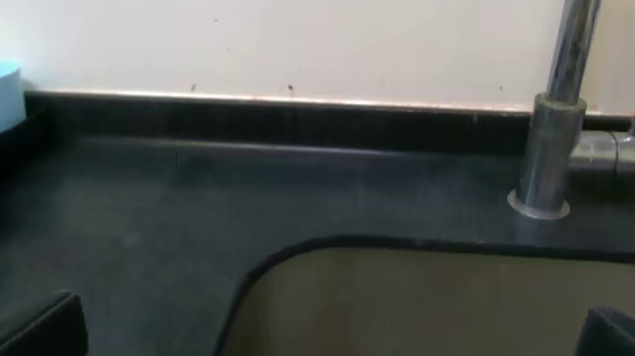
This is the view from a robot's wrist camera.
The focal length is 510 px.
How far should the hand move laterally to line up with the tap in centimeters? Tell me briefly.
Maybe 16.7 cm to the right.
would 15 cm of forward travel leave the gripper short of the tap
Yes or no?
Yes
